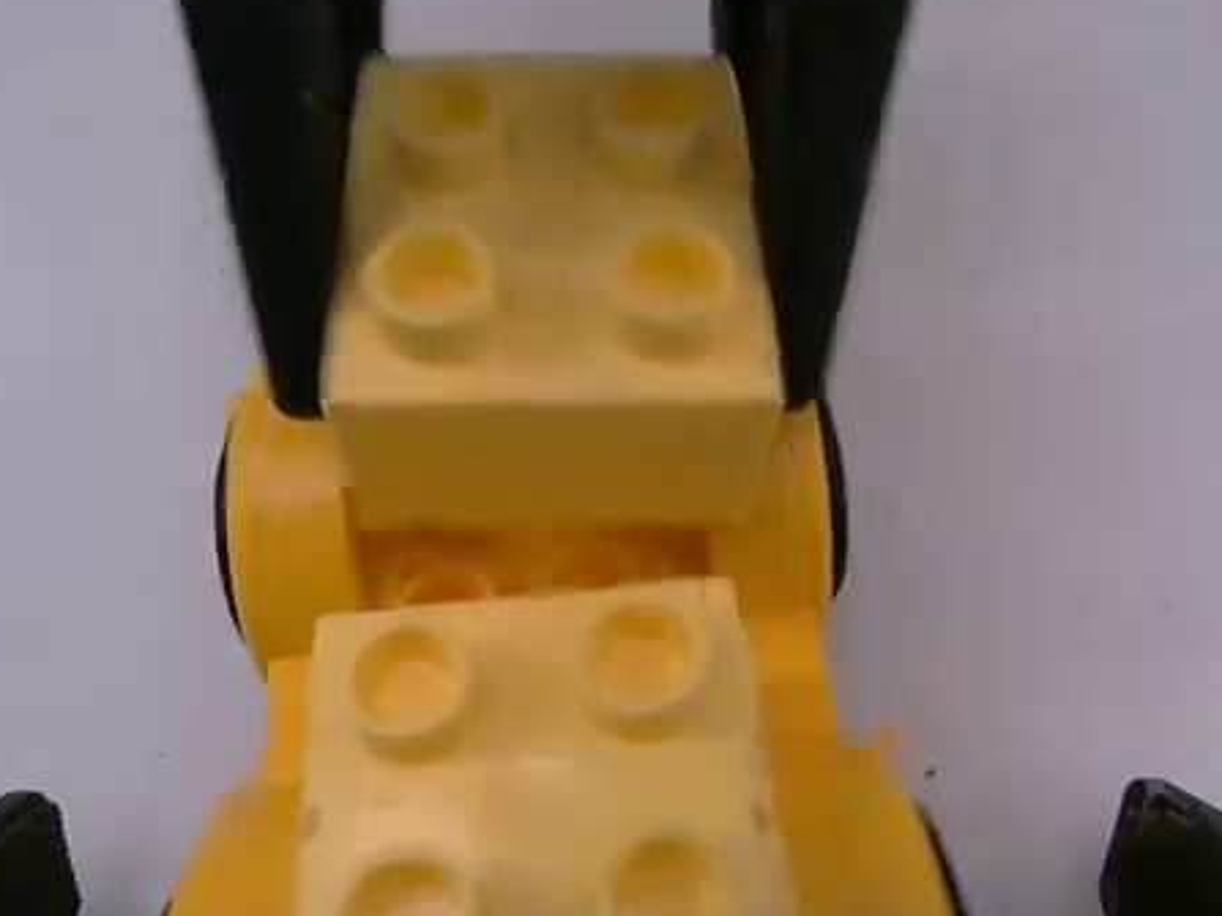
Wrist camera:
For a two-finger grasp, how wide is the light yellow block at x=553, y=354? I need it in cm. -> Something like 3.2 cm.
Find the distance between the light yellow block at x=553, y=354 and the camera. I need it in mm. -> Roughly 78 mm from the viewpoint.
